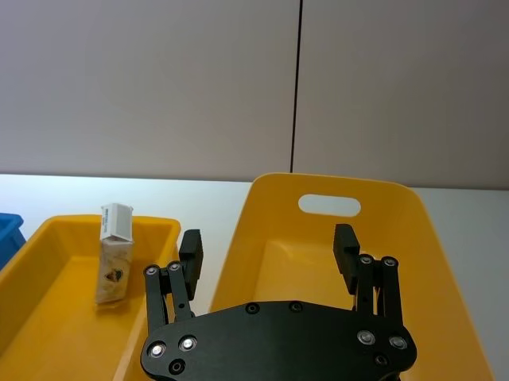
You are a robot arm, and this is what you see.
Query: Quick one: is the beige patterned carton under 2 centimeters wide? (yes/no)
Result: No
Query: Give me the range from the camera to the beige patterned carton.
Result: 33.3 centimeters
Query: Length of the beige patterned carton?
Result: 12.0 centimeters
